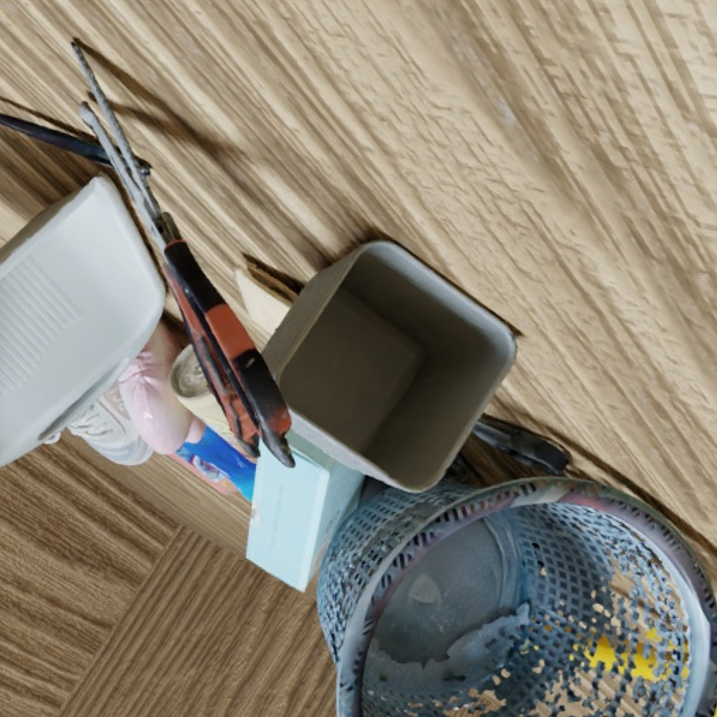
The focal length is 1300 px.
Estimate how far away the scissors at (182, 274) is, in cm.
60.1
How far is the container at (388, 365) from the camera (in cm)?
63.4
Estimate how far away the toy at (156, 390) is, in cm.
107.3
